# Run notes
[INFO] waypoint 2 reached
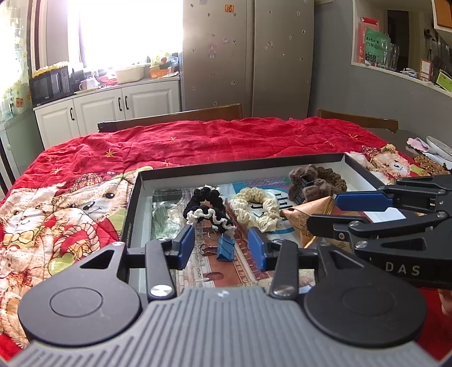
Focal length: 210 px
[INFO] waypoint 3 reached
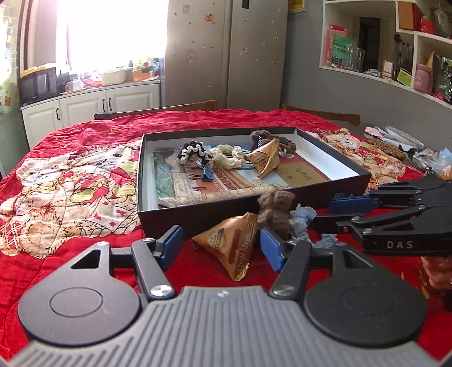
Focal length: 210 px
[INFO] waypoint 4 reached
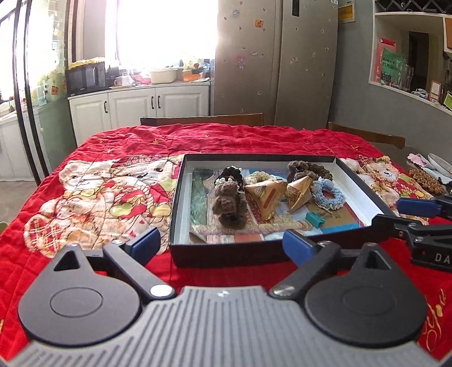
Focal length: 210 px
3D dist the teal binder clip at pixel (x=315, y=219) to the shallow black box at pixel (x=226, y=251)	14.4 centimeters
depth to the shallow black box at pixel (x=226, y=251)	20.7 centimeters
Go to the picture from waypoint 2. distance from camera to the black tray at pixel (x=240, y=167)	27.9 centimeters
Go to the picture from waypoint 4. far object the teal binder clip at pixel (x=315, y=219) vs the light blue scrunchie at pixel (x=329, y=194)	The light blue scrunchie
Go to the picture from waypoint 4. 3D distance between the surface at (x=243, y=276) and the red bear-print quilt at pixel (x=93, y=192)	29.3 centimeters
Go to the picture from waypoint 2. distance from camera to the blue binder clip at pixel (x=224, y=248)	18.5 centimeters
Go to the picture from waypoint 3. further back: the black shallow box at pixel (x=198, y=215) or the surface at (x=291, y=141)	The surface at (x=291, y=141)
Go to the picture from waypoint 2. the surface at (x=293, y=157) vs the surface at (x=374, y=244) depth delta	19.7 centimeters
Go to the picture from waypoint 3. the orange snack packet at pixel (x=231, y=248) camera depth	16.7 centimeters
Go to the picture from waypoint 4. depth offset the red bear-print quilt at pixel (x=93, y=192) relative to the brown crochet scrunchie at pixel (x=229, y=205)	8.1 centimeters
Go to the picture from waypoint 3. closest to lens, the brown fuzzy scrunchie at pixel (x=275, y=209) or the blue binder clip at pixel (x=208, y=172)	The brown fuzzy scrunchie
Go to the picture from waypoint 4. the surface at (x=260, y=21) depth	108.2 centimeters
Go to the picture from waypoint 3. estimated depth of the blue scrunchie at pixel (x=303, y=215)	20.6 centimeters
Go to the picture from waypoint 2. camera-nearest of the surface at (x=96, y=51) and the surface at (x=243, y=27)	The surface at (x=243, y=27)
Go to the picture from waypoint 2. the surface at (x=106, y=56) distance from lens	155.0 centimeters
